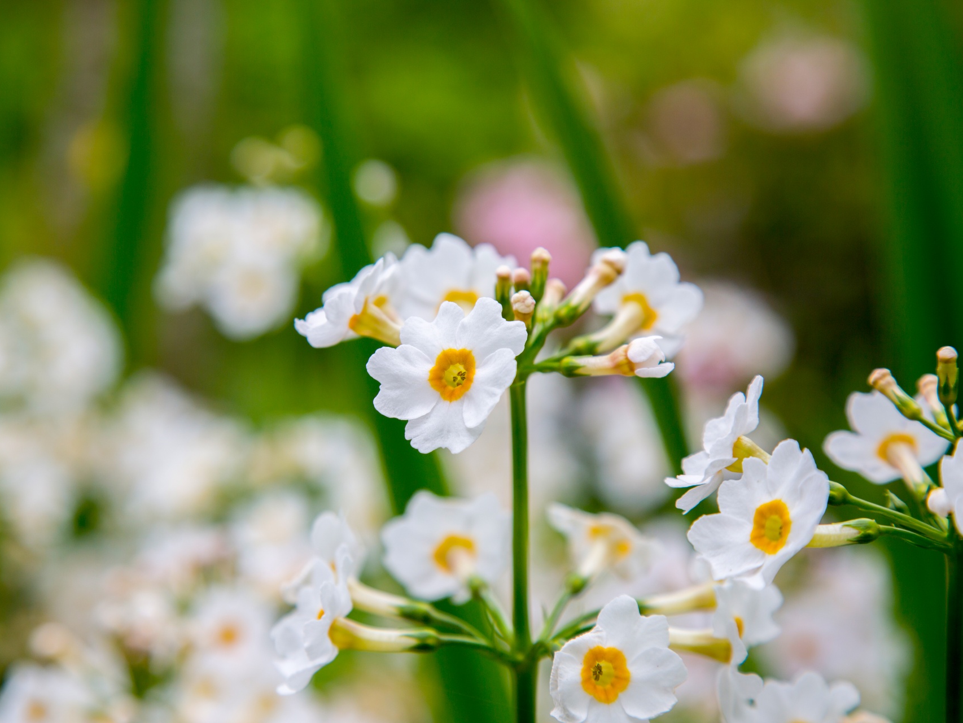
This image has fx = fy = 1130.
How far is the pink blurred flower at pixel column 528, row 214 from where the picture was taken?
14 in.
